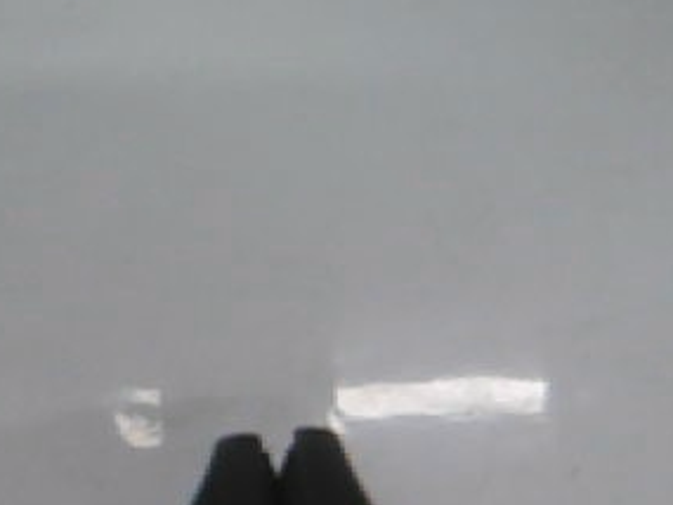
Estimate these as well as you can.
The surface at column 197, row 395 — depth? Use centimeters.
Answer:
15.1 centimeters.
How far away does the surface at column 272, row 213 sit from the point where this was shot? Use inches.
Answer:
6.0 inches.
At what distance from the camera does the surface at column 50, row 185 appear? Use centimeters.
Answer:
15.0 centimeters.
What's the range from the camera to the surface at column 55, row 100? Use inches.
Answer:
5.9 inches.
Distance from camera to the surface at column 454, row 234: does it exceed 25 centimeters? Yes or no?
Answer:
No.
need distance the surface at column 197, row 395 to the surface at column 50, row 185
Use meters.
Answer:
0.034 meters.
